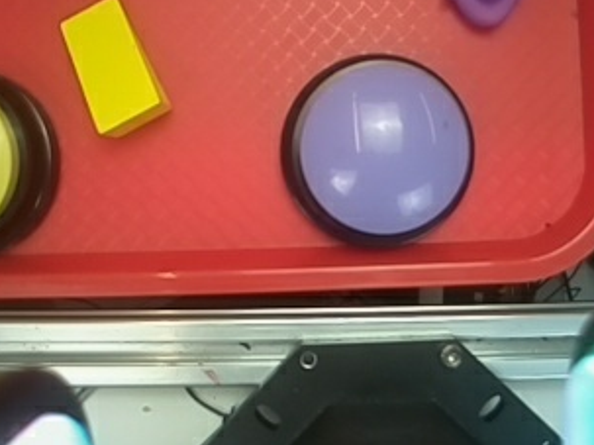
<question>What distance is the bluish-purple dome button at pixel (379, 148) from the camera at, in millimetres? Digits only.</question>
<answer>264</answer>
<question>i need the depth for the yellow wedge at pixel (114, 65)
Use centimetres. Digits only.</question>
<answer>28.3</answer>
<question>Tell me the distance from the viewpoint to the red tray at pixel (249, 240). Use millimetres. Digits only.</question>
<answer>299</answer>
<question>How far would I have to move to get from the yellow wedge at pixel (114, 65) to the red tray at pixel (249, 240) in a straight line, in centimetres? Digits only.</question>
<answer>9.8</answer>
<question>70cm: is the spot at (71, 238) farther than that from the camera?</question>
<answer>nope</answer>
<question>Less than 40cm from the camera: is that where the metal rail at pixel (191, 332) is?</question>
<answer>yep</answer>
